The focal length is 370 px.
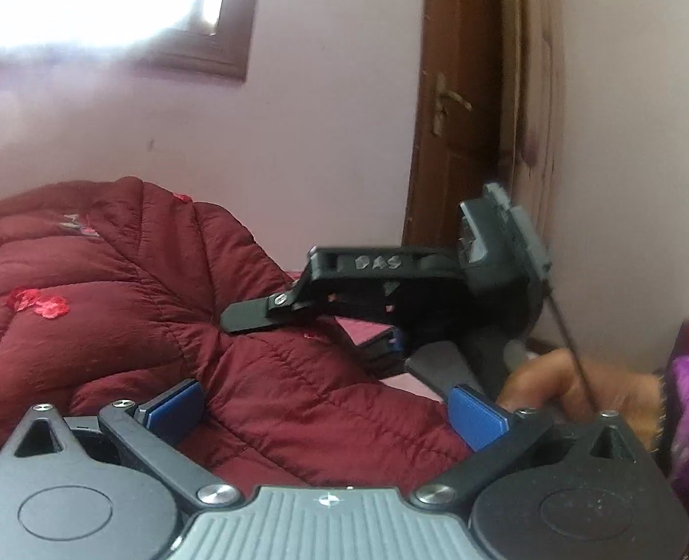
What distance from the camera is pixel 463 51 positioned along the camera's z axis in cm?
98.0

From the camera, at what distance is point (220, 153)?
0.537 m

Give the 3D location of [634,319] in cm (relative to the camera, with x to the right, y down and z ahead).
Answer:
(136.5, 15.9, 134.7)

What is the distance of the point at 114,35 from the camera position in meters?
0.358

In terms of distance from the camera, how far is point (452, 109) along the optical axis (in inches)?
39.68

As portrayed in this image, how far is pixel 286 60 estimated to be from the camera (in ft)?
1.928

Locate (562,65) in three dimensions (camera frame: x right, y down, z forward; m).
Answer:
(0.929, -0.922, 1.184)

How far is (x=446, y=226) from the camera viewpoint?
1.140 m

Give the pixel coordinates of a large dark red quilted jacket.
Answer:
[98,325]

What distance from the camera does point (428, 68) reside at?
34.85 inches

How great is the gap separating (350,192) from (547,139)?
3.290 feet

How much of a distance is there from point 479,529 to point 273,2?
2.443 ft

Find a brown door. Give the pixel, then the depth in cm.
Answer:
(457, 114), 103.0 cm

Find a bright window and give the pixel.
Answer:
(82, 10)

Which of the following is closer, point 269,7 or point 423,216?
point 269,7

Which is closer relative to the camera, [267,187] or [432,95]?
[267,187]

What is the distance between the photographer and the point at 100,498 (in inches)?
1.86

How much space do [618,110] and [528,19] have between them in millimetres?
542

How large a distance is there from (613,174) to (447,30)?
3.091 ft

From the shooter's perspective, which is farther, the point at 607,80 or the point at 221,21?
the point at 607,80
